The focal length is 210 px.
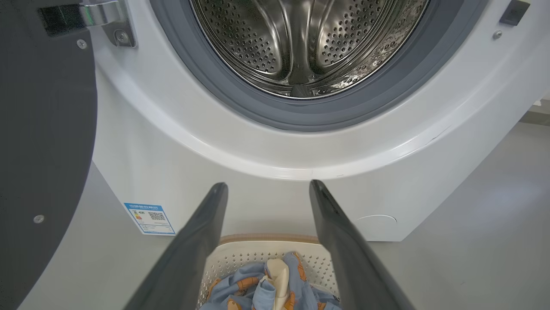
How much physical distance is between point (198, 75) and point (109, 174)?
0.209 m

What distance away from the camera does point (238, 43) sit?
18.49 inches

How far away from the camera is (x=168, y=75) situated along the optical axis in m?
0.225

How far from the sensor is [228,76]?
255 millimetres

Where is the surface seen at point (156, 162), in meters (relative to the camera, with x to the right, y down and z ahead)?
(-0.155, 0.016, 0.289)

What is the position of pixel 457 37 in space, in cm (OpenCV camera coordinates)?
(18.8, -11.4, 20.4)

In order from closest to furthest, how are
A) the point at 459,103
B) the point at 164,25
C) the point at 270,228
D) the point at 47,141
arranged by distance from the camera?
the point at 47,141 → the point at 164,25 → the point at 459,103 → the point at 270,228

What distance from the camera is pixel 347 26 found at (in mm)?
466

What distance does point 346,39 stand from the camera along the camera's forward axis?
0.483m

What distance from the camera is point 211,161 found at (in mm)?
290

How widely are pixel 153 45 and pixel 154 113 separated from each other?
7.7 cm

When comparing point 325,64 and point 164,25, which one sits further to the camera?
point 325,64

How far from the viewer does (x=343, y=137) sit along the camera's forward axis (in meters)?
0.292

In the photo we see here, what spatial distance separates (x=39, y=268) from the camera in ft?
0.576

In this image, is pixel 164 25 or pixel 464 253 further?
pixel 464 253

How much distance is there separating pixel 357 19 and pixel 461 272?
1.936 feet

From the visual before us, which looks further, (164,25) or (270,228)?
(270,228)

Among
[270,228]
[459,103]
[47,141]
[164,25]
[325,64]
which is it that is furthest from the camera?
[325,64]

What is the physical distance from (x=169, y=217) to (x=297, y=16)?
1.571 ft

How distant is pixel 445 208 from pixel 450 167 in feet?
1.154

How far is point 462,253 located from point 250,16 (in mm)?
707

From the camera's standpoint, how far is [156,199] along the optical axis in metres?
0.349

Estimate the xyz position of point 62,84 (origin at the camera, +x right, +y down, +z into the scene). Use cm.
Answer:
(-15.5, -4.9, 15.4)
